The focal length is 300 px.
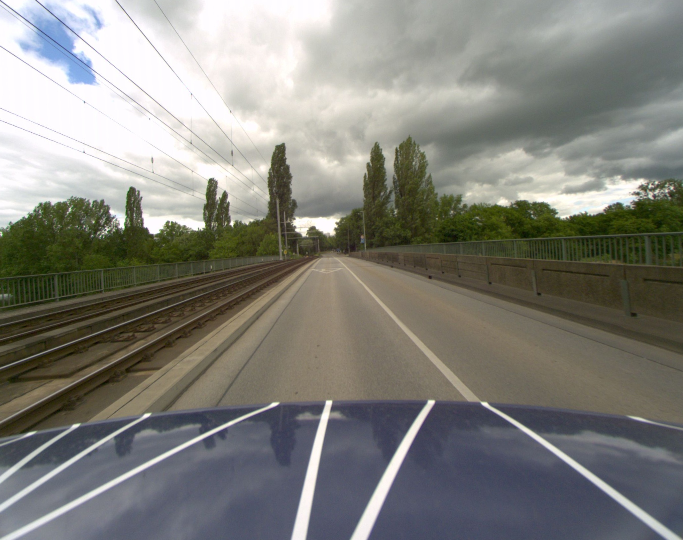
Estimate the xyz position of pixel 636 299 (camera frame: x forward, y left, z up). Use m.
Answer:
(4.82, -4.48, -0.43)

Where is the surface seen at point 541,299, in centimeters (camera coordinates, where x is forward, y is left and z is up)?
(694, -441, -63)

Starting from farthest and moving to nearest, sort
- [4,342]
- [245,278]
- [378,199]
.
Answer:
[378,199] → [245,278] → [4,342]

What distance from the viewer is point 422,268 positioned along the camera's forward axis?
51.3 feet

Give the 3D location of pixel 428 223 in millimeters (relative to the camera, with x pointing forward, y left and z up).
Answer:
(66962, -19106, 10389)

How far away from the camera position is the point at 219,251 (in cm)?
6532

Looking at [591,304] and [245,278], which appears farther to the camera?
[245,278]

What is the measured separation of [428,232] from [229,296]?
61701 mm

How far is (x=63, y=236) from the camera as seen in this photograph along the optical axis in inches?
2993

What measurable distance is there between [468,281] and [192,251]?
7477 centimetres

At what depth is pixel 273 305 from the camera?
8.87m

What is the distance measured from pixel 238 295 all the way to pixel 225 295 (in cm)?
52

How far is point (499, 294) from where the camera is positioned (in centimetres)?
837

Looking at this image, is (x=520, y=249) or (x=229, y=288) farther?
(x=229, y=288)

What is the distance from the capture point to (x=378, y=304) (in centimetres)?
877

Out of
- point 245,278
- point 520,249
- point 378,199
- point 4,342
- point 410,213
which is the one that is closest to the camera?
point 4,342

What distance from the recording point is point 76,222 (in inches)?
2970

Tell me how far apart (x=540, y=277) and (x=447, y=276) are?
233 inches

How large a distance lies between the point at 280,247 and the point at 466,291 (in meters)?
55.3

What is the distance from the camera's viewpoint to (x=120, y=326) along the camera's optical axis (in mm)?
7072

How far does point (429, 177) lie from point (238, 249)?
153ft

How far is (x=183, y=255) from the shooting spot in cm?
7613

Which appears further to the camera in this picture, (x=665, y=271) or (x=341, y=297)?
(x=341, y=297)
